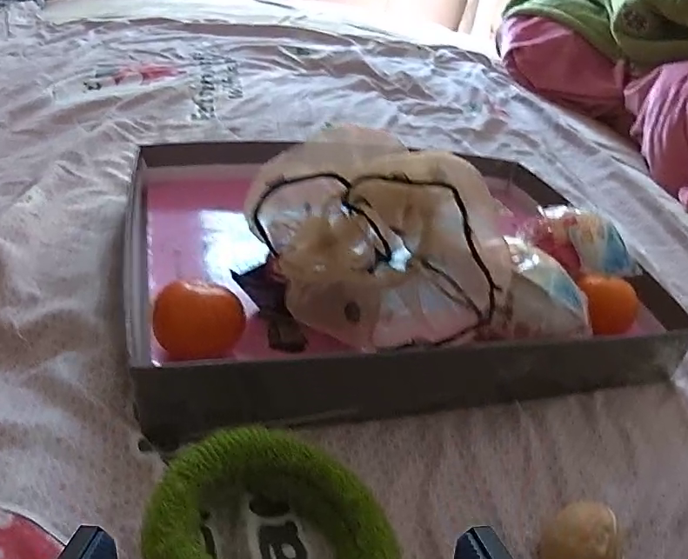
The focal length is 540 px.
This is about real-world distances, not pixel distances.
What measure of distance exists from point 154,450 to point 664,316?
296 mm

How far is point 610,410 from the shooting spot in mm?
241

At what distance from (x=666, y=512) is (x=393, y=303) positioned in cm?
15.6

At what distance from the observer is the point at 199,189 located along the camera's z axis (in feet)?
1.151

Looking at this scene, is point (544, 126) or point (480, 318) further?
point (544, 126)

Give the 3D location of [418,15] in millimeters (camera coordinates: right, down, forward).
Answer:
(452, -1544, 2825)

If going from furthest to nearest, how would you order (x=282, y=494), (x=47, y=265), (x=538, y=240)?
(x=538, y=240) > (x=47, y=265) > (x=282, y=494)

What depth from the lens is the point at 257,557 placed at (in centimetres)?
14.5

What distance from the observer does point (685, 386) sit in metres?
0.278

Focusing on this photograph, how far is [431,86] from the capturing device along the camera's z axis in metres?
0.725

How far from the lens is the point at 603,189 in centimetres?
55.0

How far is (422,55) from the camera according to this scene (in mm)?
905

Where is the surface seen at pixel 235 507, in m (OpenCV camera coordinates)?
(-0.034, 0.072, 0.157)

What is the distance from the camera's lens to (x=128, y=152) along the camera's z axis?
0.392 m

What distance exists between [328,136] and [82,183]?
203 mm

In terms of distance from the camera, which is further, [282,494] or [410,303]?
[410,303]

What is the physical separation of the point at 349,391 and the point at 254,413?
3.7cm

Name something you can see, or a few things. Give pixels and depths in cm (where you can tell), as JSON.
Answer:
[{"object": "cream mesh bag", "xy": [387, 254]}, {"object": "green fuzzy ring", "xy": [270, 556]}, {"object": "grey tray", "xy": [387, 392], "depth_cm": 20.6}, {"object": "tan walnut", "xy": [580, 544], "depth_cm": 15.3}]
